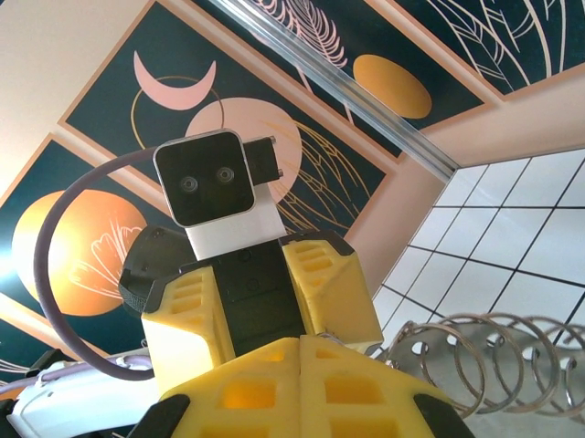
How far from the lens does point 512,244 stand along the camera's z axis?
506mm

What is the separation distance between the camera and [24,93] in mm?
691

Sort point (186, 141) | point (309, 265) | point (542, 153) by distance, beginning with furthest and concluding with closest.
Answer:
1. point (542, 153)
2. point (186, 141)
3. point (309, 265)

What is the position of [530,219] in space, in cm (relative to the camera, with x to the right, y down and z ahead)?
(33.6, -0.5, 50.5)

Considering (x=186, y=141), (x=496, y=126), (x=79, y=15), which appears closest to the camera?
(x=186, y=141)

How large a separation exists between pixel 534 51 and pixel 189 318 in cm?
52.4

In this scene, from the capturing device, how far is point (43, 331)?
2.357 ft

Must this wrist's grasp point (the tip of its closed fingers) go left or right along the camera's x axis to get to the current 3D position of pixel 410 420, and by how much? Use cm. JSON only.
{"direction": "right", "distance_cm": 1.6}

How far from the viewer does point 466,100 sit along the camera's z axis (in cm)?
60.2

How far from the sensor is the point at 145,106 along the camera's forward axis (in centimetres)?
73.3

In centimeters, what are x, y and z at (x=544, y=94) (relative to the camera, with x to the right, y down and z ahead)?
(34.4, -17.6, 48.8)

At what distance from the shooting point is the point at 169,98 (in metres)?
0.740

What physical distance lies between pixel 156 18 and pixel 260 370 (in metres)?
0.836

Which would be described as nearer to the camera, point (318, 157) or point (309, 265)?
point (309, 265)

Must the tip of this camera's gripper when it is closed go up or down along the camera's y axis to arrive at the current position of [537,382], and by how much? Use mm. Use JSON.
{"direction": "down", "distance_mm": 125}

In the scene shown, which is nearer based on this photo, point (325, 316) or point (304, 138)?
point (325, 316)

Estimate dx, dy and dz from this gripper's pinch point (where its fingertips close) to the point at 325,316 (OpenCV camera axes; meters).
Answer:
(0.008, -0.006, 0.015)

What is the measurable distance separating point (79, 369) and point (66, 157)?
52.0 cm

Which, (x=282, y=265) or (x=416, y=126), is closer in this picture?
(x=282, y=265)

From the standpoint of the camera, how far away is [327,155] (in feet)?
2.626

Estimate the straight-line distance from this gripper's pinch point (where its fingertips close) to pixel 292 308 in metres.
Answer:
0.088

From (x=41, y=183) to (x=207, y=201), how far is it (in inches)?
27.40

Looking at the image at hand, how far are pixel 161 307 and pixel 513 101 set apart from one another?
0.597 metres

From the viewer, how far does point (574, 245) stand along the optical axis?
16.47 inches

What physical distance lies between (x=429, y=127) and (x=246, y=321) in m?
0.697

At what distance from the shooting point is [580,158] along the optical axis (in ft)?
1.605

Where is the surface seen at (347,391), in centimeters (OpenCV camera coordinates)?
(1.1, 3.3, 7.1)
